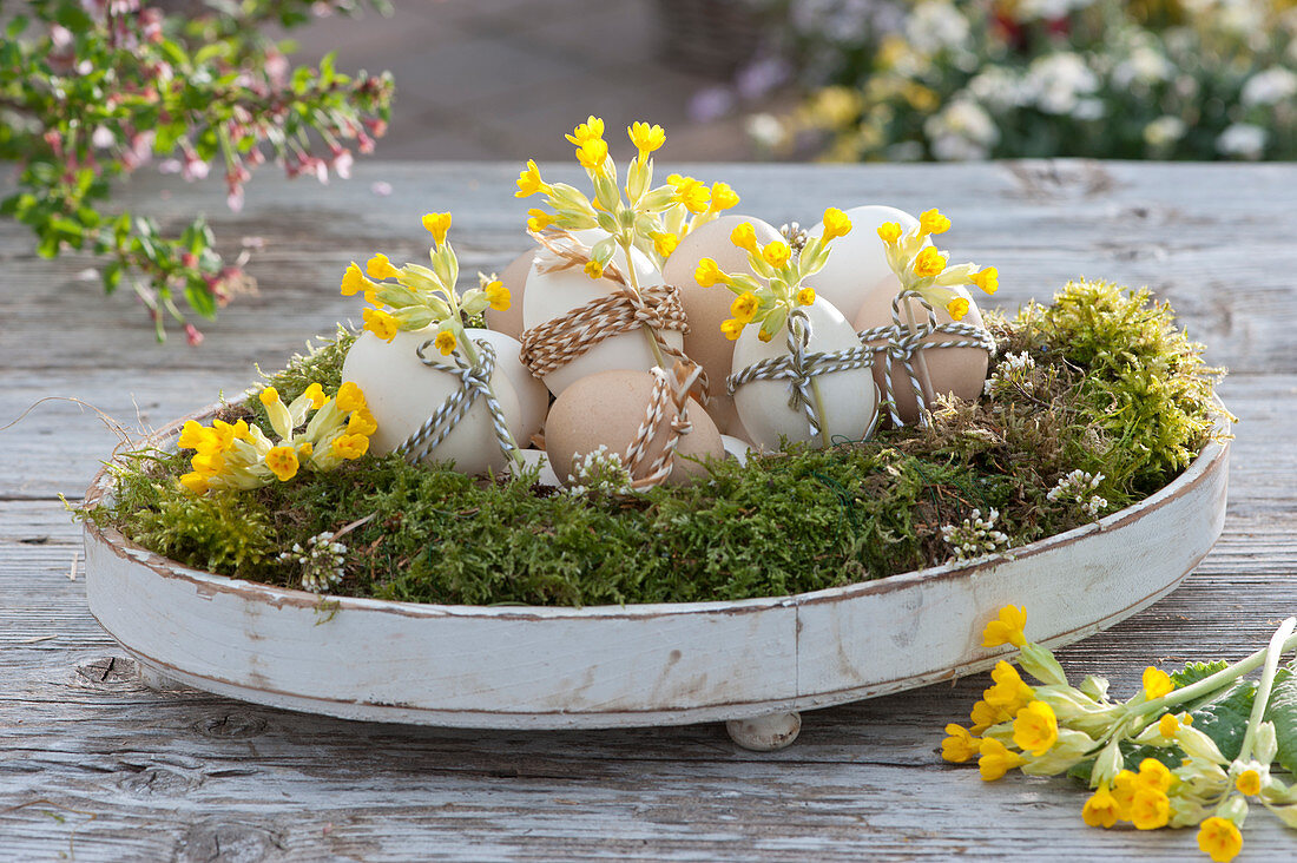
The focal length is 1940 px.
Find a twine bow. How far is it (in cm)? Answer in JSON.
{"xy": [459, 403], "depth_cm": 59.9}
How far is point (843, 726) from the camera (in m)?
0.602
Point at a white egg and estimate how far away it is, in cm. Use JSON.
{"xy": [423, 396], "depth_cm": 59.9}
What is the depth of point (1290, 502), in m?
0.746
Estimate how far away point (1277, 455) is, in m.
0.786
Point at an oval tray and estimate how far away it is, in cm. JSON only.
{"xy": [638, 634], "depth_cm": 55.1}
